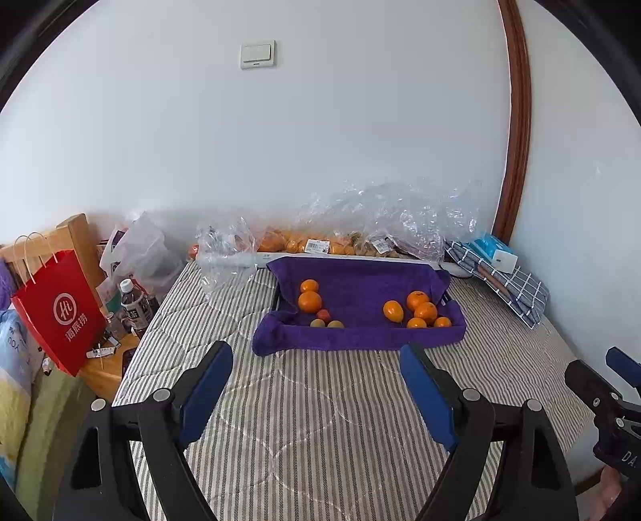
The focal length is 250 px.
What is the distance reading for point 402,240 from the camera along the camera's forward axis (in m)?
0.565

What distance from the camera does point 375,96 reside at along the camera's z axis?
0.488 m

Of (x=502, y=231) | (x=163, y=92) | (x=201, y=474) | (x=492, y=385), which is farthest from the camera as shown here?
(x=502, y=231)

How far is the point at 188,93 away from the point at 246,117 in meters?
0.188

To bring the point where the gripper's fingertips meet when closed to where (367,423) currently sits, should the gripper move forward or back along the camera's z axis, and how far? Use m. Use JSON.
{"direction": "forward", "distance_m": 0.131}

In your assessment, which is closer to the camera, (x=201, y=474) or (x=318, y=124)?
(x=201, y=474)

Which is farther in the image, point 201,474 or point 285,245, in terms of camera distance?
point 285,245

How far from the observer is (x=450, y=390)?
7.5 centimetres

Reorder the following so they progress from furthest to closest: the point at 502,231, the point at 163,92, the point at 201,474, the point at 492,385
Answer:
the point at 502,231 > the point at 163,92 > the point at 492,385 > the point at 201,474

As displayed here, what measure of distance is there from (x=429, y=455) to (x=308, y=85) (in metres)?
0.747

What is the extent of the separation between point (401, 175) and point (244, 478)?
714 mm

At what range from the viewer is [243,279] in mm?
507

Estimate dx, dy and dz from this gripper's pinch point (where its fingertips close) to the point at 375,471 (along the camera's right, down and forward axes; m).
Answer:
(0.067, 0.182, 0.077)

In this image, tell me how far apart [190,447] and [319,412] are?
17.0 centimetres

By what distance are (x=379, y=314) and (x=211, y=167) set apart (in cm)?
54.5

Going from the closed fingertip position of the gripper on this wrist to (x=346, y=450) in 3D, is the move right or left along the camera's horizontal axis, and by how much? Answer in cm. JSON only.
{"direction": "right", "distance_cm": 3.5}

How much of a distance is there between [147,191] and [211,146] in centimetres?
24.7

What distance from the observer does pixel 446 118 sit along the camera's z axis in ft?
1.680

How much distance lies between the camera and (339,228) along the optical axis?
2.043ft

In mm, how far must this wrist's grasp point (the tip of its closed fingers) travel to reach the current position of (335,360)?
238

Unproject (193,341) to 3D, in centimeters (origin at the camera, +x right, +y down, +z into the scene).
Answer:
(-20.2, 10.4, 36.0)

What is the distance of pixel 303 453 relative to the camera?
0.228m

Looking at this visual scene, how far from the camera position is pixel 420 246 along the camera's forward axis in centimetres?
55.4

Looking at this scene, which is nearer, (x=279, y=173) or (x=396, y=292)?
(x=396, y=292)

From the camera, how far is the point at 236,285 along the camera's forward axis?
492 mm

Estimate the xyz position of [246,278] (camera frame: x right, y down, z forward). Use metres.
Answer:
(-0.150, 0.001, 0.513)

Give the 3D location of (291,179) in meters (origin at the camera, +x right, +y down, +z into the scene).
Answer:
(-0.065, -0.252, 0.597)
